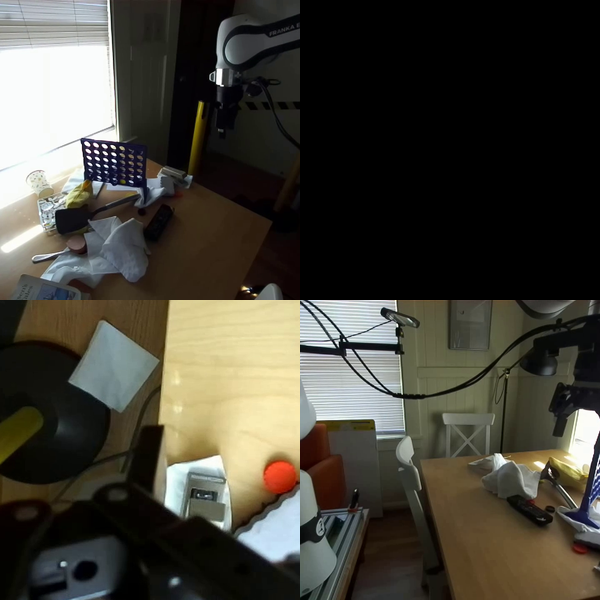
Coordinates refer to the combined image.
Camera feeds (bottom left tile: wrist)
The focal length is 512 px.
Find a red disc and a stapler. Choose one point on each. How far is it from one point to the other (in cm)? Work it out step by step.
Red disc: at (280, 476), depth ≈ 48.8 cm
Stapler: at (204, 496), depth ≈ 48.0 cm
Offset in the image plane ≈ 7.5 cm
Depth offset = 48.8 − 48.0 = 0.8 cm
Distance = √(offset in the image plane² + depth offset²) = √(7.5² + 0.8²) = 7.5 cm
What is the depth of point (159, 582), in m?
0.094
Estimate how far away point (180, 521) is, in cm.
9.8
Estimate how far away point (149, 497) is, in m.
0.114
